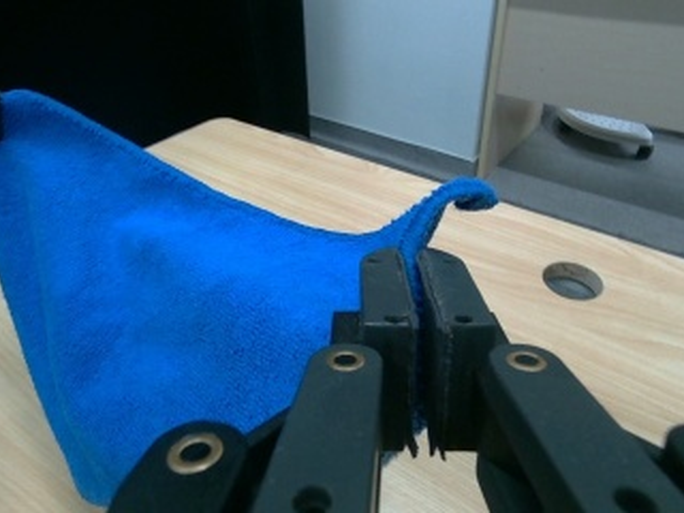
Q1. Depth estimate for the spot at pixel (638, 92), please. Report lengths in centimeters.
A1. Roughly 122.5 centimeters.

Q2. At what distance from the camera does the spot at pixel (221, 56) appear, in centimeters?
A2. I'd estimate 143.5 centimeters.

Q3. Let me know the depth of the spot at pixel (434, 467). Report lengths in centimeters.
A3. It's 27.3 centimeters away.

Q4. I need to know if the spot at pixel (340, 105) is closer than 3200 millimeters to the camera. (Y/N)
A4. Y

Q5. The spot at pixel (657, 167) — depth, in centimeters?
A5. The depth is 163.3 centimeters.

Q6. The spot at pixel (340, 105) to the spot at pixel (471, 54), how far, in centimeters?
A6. approx 58.1 centimeters

